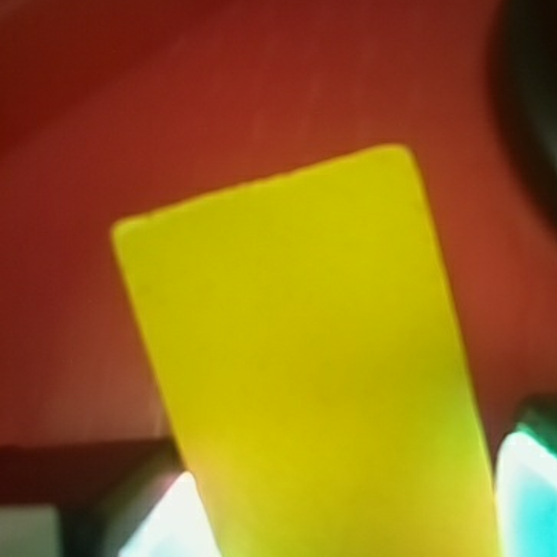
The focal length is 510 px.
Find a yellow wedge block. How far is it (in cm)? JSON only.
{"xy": [312, 424], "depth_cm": 5.6}
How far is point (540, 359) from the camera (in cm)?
7.2
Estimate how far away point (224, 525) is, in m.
0.06
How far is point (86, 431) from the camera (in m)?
0.07
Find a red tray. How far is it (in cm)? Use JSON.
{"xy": [74, 146], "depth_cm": 7.6}
